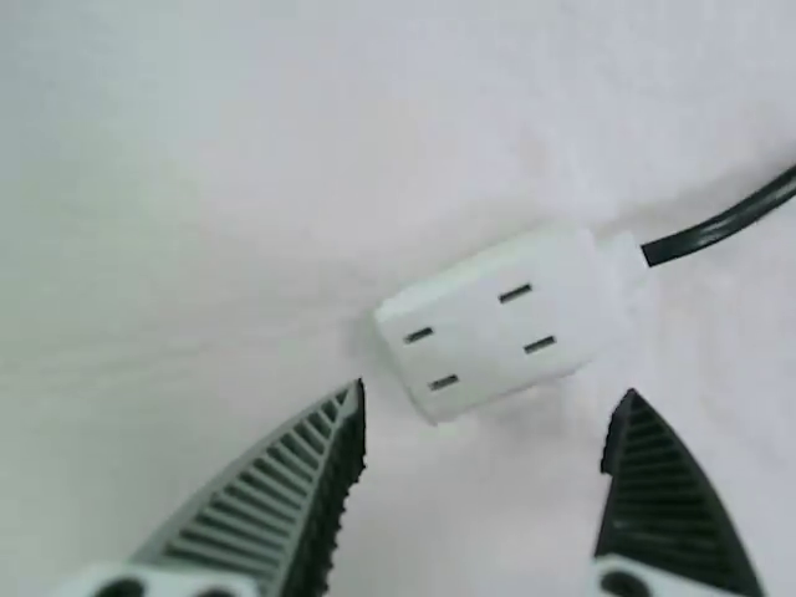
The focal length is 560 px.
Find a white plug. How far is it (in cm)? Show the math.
Location: (510, 320)
Edge pixels: (396, 365), (645, 263)
Size in pixels = sqrt((645 - 396)**2 + (365 - 263)**2) = 269 px
True size ~ 6.2 cm
Depth = focal length * true size / size in pixels = 560 * 6.2 / 269 = 12.9 cm
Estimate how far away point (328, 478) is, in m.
0.10
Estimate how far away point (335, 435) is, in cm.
11.2
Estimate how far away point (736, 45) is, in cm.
12.4
